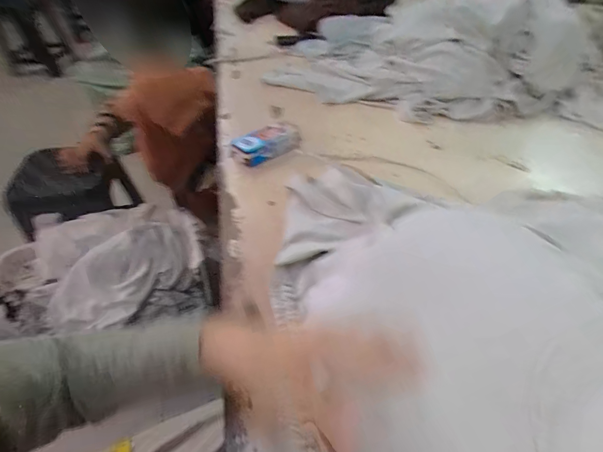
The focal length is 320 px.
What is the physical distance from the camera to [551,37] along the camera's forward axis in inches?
28.87

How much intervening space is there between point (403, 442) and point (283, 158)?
495mm

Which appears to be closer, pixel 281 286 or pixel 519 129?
pixel 281 286

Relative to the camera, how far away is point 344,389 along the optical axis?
1.069 ft

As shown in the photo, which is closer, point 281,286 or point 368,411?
point 368,411

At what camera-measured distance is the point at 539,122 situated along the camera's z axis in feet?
2.48

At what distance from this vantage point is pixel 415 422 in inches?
12.32

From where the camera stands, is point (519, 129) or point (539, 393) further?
point (519, 129)

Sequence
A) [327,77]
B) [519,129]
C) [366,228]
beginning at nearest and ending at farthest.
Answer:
[366,228] < [519,129] < [327,77]

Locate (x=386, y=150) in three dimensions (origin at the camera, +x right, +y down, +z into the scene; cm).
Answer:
(18.3, -16.4, 69.3)

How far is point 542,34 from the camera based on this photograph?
2.427 ft

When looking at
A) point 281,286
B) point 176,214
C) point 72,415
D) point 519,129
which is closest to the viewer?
point 72,415

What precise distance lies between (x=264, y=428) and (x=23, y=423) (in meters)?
0.21

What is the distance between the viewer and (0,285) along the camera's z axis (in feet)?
2.88

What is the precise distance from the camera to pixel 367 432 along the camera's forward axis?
315 millimetres

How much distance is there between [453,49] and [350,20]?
1.209 ft

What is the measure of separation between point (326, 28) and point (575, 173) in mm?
798

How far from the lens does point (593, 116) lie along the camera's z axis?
77.6 cm

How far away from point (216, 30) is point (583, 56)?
1.07 m

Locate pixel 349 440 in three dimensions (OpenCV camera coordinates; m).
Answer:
(0.048, 0.211, 0.315)

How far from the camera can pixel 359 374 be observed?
1.074ft

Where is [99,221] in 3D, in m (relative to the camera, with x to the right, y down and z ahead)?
(-0.640, -0.014, 1.015)

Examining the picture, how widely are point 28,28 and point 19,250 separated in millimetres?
1825
